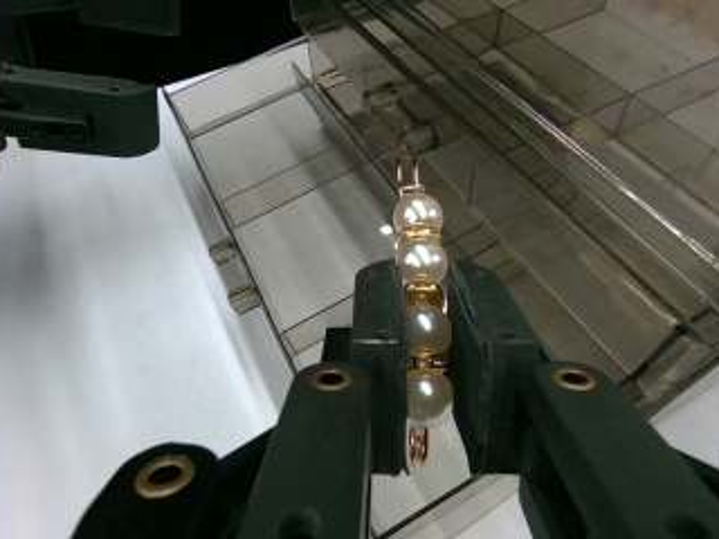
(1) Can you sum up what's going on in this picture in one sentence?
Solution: A black robotic gripper holds a pearl-beaded, gold-toned accessory above a transparent organizer with divided compartments on a white surface.
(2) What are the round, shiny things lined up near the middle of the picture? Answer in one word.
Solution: Pearls
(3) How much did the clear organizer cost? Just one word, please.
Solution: Unknown
(4) Camera-to-pearl hair clip @ [416, 279] range? Answer in a sentence.
Solution: The depth is 105 millimetres.
(5) For this image, determine the depth of the open drawer @ [275, 203]. Answer in a sentence.
Solution: That's 272 millimetres.
(6) I'd like the distance from the camera to the spot at [194, 358]. Tell me briefly.
Solution: 219 millimetres, roughly.
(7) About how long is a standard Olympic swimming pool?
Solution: An Olympic swimming pool is 50 meters long.
(8) How far is the open drawer @ [275, 203] located from the spot at [425, 418]? Tell me briefly.
Solution: About 201 millimetres apart.
